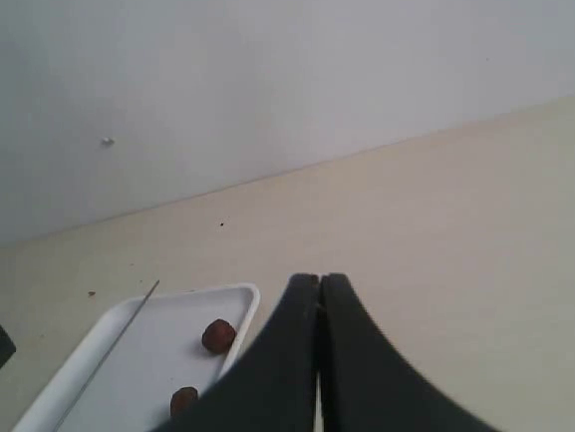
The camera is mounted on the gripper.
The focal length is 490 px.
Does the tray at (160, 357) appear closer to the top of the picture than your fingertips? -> no
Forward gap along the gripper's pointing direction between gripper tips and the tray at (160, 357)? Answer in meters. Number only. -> 0.261
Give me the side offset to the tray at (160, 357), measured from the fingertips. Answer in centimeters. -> left 13.8
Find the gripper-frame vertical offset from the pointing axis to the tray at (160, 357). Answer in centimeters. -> down 24.0
